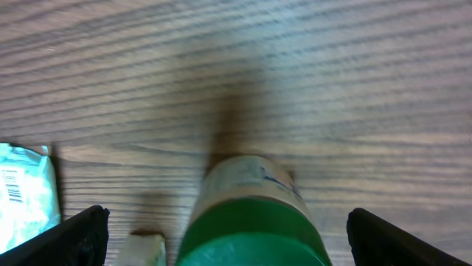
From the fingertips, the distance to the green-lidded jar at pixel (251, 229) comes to 14 millimetres.
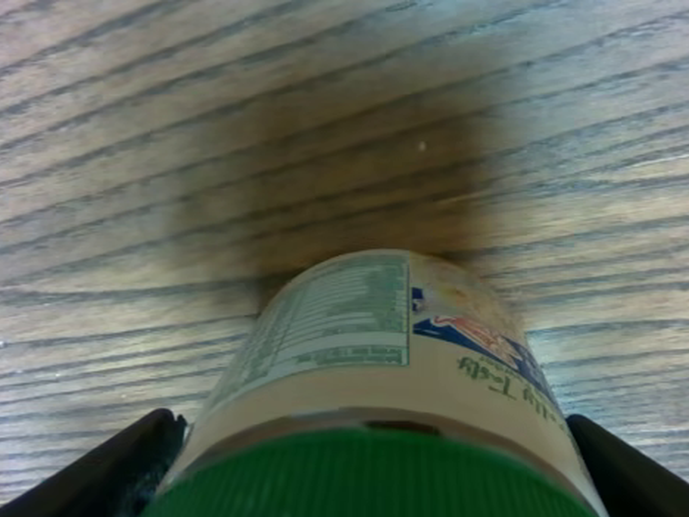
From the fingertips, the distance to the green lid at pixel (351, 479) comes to 41 millimetres.
